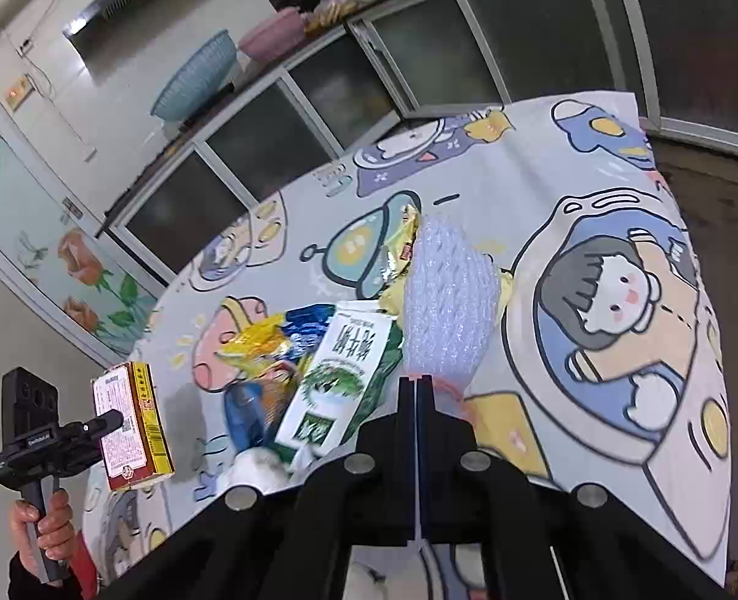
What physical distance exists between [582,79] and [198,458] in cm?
131.9

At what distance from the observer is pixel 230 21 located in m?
1.622

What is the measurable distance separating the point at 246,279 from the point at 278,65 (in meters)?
1.308

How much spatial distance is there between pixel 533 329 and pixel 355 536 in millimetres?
230

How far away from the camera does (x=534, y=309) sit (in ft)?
0.882

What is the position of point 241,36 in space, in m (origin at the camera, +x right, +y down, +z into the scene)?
(-0.786, -1.495, 1.701)

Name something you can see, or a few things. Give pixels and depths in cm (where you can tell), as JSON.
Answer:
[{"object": "green milk carton", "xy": [339, 377], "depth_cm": 30.7}, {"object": "white foam fruit net", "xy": [446, 297]}, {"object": "glass-door counter", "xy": [535, 26]}]

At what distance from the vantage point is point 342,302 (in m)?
0.363

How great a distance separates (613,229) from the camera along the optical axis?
26.5 cm

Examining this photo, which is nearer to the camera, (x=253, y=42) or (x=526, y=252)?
(x=526, y=252)

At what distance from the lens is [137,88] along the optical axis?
1522mm

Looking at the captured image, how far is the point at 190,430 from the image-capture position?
0.418 m

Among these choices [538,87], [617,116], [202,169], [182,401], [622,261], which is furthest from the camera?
[202,169]

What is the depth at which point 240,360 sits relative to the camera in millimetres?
376

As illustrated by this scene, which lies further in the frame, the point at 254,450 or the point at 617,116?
the point at 617,116

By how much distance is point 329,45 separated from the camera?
1.477m

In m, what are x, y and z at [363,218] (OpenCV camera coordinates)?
(-0.008, -0.104, 0.478)

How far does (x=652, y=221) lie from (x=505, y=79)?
1151 millimetres
